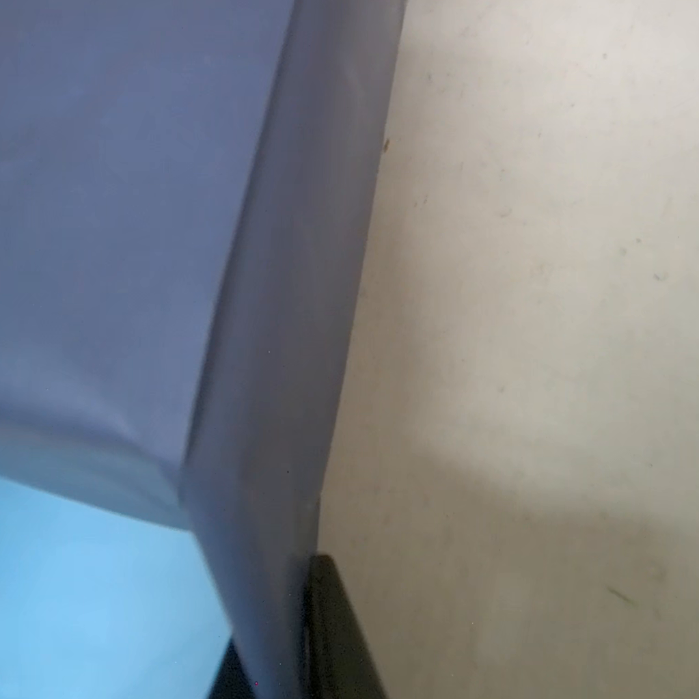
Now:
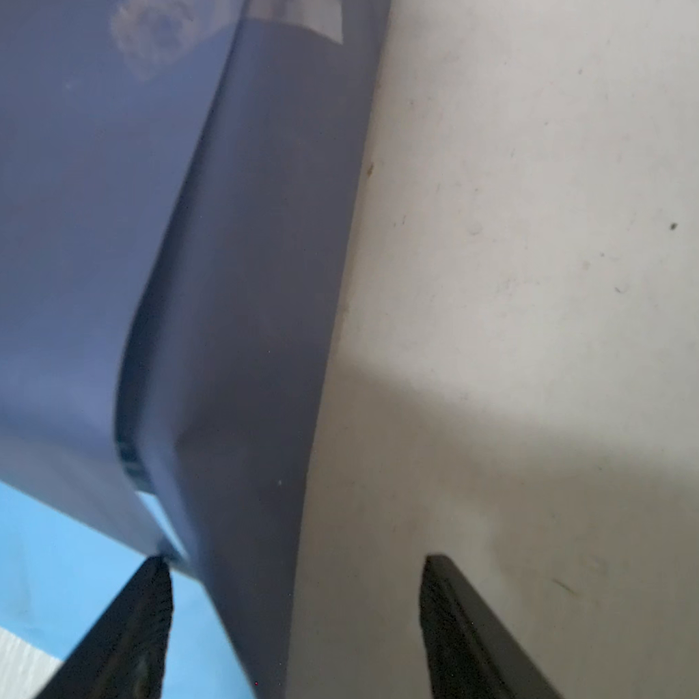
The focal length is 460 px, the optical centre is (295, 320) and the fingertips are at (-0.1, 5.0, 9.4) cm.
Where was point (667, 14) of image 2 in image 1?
[686, 5]
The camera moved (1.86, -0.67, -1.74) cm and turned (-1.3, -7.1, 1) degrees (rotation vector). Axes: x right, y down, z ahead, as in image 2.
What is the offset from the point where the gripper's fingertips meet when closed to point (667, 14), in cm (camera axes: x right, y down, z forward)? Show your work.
Match in image 1: (686, 5)
Lens distortion: small
Corrected for the turn = (686, 5) rotated by (1.3, 7.1, -1) degrees = (798, -61)
Disparity in x = 798 − 667 = 131 px
Pixels from centre = 798 − 295 = 503 px
Depth = (focal length × move right − pixels from centre × move ahead) ÷ disparity = (460 × 1.86 − 503 × (-1.74)) ÷ 131 = (855.6 − (-875.22)) ÷ 131 = 1730.82 ÷ 131 = 13.2 cm
Right of the camera ≈ 10.7 cm
Down from the camera ≈ -8.3 cm
From the fingertips = (right, down, depth) − fingertips = (10.7, -8.3, 13.2) − (-0.1, 5.0, 9.4) = (10.8, -13.3, 3.8) cm
Between the fingers? no
